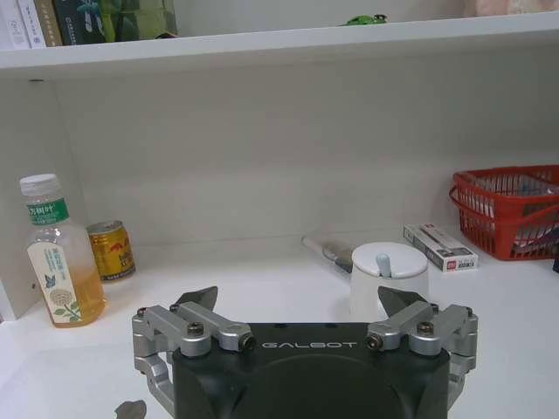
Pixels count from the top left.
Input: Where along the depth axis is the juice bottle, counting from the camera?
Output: 42.7 cm or so.
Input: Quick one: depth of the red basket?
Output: Estimated at 51.5 cm.
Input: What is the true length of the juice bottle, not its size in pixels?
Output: 20.5 cm end to end.
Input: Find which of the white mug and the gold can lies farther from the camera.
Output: The gold can is further away.
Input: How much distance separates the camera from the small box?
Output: 56.9 cm from the camera.
